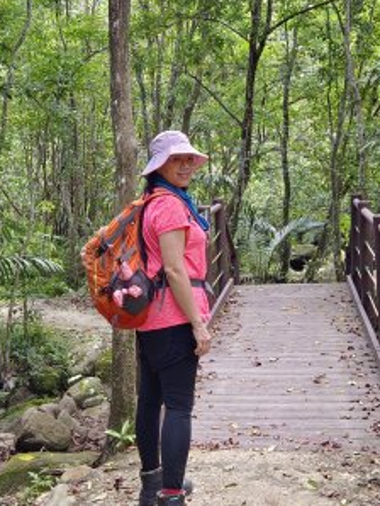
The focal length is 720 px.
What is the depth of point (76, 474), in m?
4.246
